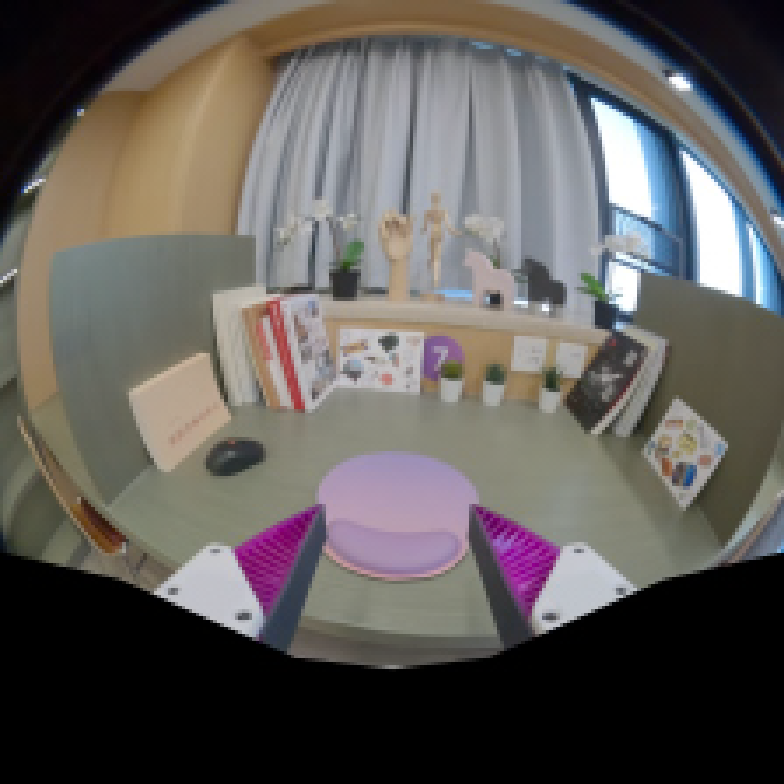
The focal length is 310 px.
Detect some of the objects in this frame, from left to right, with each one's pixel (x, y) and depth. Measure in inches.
- book: [180, 407]; 18.3 in
- black computer mouse: [232, 456]; 17.0 in
- book: [232, 355]; 24.4 in
- white orchid plant: [292, 225]; 26.6 in
- book: [302, 316]; 25.1 in
- sticker sheet: [369, 358]; 30.0 in
- purple mouse pad: [390, 516]; 15.0 in
- wooden mannequin figure: [393, 229]; 27.6 in
- wooden mannequin figure: [439, 218]; 30.2 in
- small potted plant: [453, 376]; 28.2 in
- pink horse figurine: [484, 278]; 29.2 in
- white orchid plant: [491, 232]; 29.5 in
- small potted plant: [495, 376]; 27.6 in
- small potted plant: [551, 379]; 26.6 in
- small potted plant: [607, 309]; 25.7 in
- book: [610, 376]; 23.0 in
- book: [628, 421]; 21.7 in

